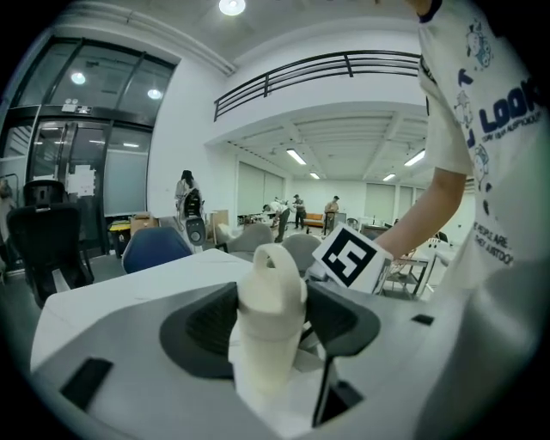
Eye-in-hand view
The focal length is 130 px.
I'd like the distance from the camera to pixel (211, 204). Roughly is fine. The estimated depth of pixel (211, 204) from the camera is 3.1 m.
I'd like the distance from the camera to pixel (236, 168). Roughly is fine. The estimated depth of pixel (236, 168) from the camera is 3.5 m.
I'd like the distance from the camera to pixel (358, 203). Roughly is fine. The estimated depth of pixel (358, 203) from the camera is 4.9 m.
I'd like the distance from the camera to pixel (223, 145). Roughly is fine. The estimated depth of pixel (223, 145) from the camera is 3.1 m.
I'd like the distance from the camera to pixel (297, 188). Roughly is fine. The estimated depth of pixel (297, 188) from the camera is 5.8 m.
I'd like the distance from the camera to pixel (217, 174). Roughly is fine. The estimated depth of pixel (217, 174) from the camera is 3.1 m.
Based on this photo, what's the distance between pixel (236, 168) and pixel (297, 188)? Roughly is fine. As the crow flies, pixel (236, 168) to pixel (297, 188) is 3.2 m.
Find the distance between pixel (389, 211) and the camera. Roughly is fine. The range from the camera to pixel (389, 211) is 4.5 m.
